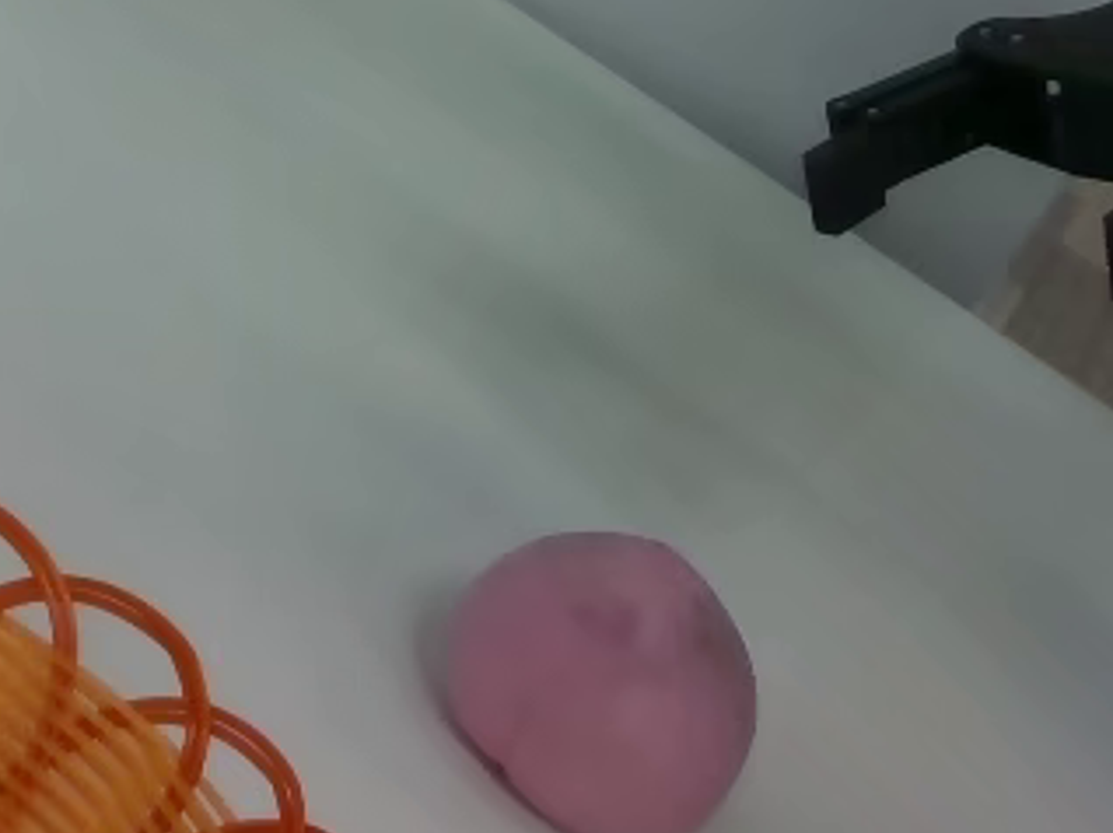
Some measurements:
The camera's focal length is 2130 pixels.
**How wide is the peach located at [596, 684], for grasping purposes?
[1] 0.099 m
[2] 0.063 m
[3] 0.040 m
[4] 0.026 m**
[2]

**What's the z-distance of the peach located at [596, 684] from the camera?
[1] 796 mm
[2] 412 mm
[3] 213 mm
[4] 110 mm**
[2]

